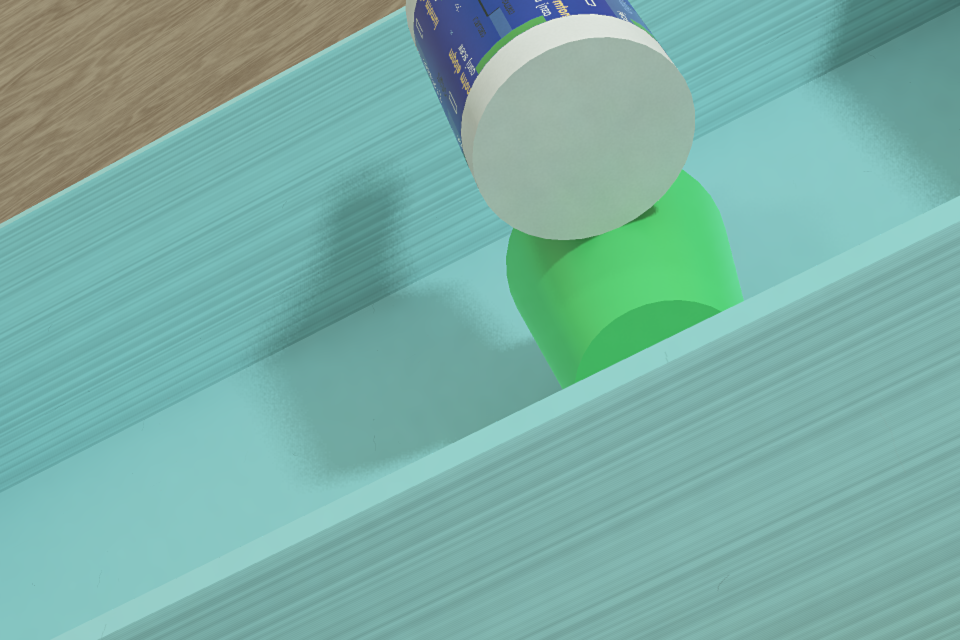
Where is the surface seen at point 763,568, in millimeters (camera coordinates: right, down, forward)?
(59, 52, 303)

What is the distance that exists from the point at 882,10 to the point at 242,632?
47.0cm

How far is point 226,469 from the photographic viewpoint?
624 mm

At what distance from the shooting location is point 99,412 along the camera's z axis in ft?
2.341

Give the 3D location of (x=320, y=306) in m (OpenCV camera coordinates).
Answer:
(-0.077, -0.006, 0.698)

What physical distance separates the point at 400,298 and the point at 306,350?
51mm

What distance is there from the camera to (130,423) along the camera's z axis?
0.717m

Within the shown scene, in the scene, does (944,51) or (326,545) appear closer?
(326,545)

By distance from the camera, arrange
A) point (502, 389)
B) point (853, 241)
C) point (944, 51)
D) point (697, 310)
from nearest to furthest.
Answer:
1. point (697, 310)
2. point (853, 241)
3. point (502, 389)
4. point (944, 51)

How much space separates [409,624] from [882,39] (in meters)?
0.452

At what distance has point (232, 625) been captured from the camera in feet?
0.983

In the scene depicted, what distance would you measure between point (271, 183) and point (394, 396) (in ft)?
0.428

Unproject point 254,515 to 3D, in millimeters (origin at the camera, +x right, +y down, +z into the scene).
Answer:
(-90, 78, 576)

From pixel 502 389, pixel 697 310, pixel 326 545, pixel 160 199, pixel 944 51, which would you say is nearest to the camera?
pixel 326 545

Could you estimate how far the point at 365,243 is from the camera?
2.249ft

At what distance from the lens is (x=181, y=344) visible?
70.1cm

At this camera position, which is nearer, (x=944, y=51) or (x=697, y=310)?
(x=697, y=310)

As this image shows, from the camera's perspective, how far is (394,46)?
647 millimetres

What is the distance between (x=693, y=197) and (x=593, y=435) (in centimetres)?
21.3

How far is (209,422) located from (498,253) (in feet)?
0.511

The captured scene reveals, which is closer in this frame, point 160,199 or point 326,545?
point 326,545

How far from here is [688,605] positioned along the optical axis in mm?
305

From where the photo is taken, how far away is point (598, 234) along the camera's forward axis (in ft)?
1.488
